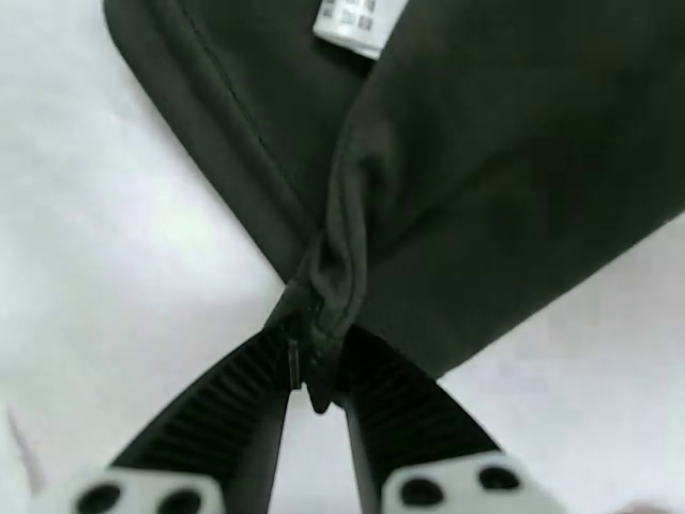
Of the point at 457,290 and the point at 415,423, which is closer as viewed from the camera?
the point at 415,423

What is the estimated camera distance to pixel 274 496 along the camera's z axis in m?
0.152

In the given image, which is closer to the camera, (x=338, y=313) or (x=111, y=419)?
(x=338, y=313)

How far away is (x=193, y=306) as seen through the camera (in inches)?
5.38

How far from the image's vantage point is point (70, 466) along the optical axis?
15.6 cm

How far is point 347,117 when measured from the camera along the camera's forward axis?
11.7 centimetres

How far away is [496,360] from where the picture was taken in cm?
13.2

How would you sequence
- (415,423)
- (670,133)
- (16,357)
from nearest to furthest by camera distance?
(415,423), (670,133), (16,357)

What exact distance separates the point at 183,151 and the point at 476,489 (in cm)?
10.1

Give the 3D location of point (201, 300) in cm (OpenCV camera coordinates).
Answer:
(-3.9, 1.2, 13.6)

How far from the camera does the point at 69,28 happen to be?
4.66 inches

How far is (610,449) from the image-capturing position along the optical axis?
0.449 feet

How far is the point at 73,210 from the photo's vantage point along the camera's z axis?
0.432ft

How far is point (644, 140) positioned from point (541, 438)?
84 mm

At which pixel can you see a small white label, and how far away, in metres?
(359, 21), 0.108 metres

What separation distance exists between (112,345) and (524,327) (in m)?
0.117

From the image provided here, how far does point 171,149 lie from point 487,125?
7.9 cm

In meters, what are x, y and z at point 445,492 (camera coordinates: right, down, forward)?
(0.015, 0.034, 0.071)
